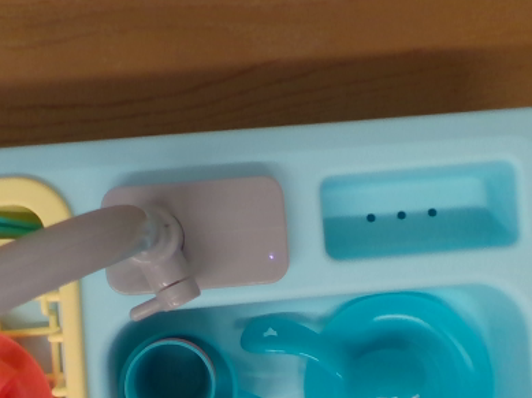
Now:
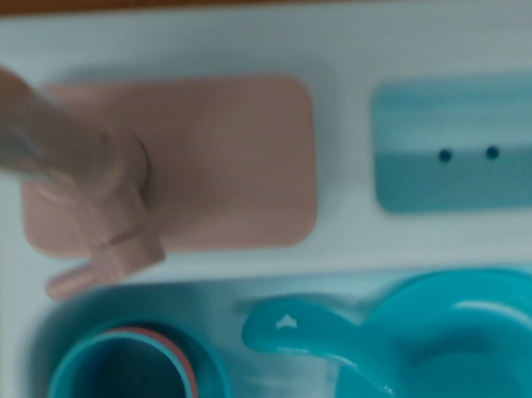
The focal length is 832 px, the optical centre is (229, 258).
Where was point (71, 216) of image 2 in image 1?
[147, 271]
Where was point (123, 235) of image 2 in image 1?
[177, 281]
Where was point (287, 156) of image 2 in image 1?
[269, 227]
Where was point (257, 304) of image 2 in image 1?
[250, 321]
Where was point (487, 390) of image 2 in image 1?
[403, 372]
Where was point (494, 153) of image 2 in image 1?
[402, 216]
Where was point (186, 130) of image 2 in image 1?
[206, 213]
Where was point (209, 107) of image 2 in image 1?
[220, 199]
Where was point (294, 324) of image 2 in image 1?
[275, 334]
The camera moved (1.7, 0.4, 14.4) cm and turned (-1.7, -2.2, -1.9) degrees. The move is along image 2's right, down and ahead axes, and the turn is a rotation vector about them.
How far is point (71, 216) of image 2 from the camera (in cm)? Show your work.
In image 1: (147, 271)
Lens distortion: small
Corrected for the turn = (147, 271) rotated by (1.7, 2.2, 1.9) degrees = (179, 244)
Disparity in x = 179 − 71 = 108 px
Pixels from centre = 179 − 229 = -50 px
Depth = (focal length × move right − pixels from centre × move ahead) ÷ disparity = (832 × 1.7 − (-50) × 14.4) ÷ 108 = (1414.4 − (-720)) ÷ 108 = 2134.4 ÷ 108 = 19.8 cm
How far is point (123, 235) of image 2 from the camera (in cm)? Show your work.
In image 1: (177, 281)
Lens distortion: small
Corrected for the turn = (177, 281) rotated by (1.7, 2.2, 1.9) degrees = (209, 255)
Disparity in x = 209 − 123 = 86 px
Pixels from centre = 209 − 229 = -20 px
Depth = (focal length × move right − pixels from centre × move ahead) ÷ disparity = (832 × 1.7 − (-20) × 14.4) ÷ 86 = (1414.4 − (-288)) ÷ 86 = 1702.4 ÷ 86 = 19.8 cm
